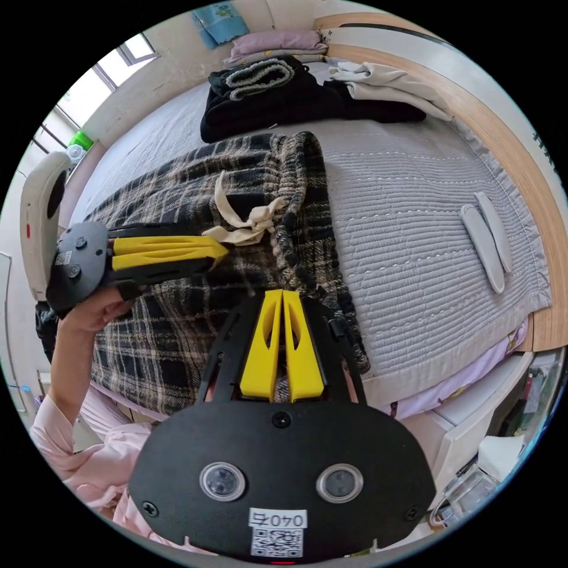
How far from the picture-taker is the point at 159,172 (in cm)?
25.8

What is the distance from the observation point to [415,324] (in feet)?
0.498

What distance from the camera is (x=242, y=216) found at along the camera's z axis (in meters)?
0.179

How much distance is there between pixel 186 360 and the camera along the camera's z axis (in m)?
0.176

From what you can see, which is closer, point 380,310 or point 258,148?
point 380,310

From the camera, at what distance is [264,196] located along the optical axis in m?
0.172

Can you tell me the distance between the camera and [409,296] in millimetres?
156

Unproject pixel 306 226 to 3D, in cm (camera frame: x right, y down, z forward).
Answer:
(2.2, -7.0, 17.1)

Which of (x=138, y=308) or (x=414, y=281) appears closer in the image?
(x=414, y=281)

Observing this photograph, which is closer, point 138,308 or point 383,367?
point 383,367

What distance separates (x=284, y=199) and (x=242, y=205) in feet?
0.167

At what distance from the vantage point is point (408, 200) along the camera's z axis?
6.87 inches

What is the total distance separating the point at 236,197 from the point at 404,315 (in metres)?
0.236

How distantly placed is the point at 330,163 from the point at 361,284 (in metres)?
0.191

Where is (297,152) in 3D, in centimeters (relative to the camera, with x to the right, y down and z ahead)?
(1.4, -17.2, 16.5)

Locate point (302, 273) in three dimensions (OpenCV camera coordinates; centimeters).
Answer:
(1.5, -1.6, 14.9)

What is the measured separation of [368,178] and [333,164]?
5.7 centimetres

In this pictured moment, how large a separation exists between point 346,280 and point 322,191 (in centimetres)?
11.8

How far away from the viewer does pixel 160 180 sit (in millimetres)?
256

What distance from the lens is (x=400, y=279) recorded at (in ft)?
0.528
